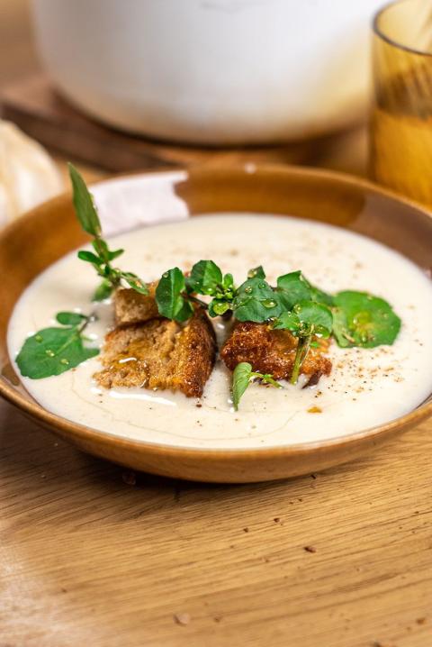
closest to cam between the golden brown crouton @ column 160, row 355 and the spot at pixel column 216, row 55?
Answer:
golden brown crouton @ column 160, row 355
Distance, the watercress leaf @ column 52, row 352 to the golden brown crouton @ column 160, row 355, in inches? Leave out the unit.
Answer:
1.8
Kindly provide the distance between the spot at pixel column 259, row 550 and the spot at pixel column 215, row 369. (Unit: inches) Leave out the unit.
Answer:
3.0
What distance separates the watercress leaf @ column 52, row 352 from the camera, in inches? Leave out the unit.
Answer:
21.4
